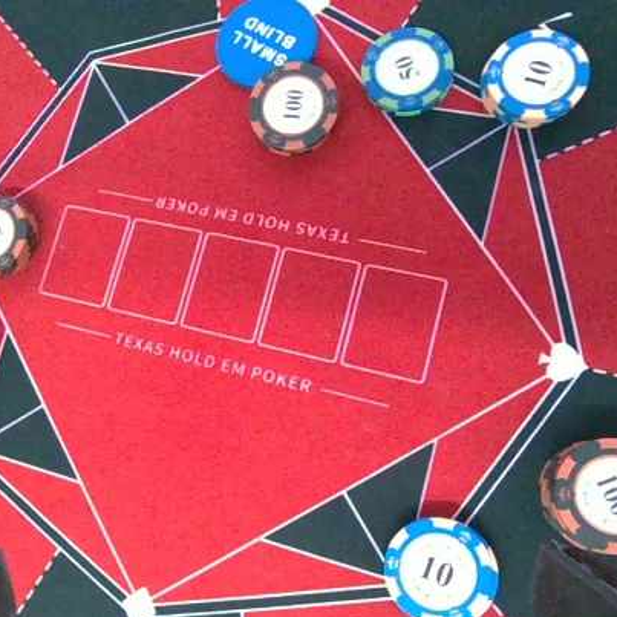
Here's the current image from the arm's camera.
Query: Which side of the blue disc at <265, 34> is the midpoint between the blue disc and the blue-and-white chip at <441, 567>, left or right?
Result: Right
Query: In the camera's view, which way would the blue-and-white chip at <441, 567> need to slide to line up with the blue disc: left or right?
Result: Left
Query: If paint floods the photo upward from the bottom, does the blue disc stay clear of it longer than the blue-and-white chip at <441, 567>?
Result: Yes
